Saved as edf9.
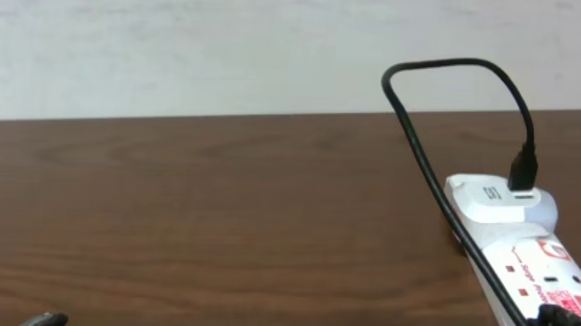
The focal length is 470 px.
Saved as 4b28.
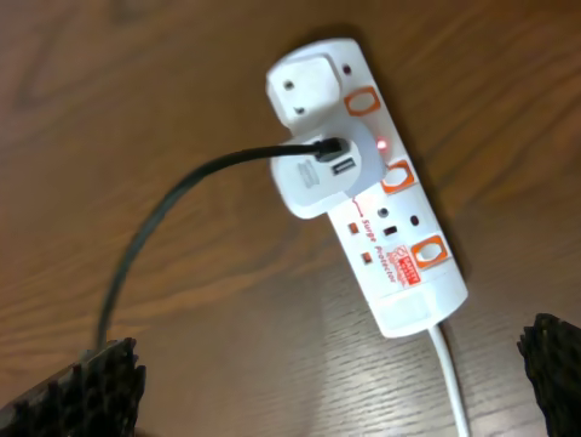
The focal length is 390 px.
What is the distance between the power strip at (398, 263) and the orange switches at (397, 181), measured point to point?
5.4 centimeters
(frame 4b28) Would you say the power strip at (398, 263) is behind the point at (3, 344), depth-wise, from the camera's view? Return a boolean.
False
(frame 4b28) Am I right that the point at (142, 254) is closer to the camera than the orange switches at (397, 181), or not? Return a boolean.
False
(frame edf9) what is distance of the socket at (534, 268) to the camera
30.6 centimeters
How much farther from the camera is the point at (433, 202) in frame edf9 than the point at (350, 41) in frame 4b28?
16.5 centimeters
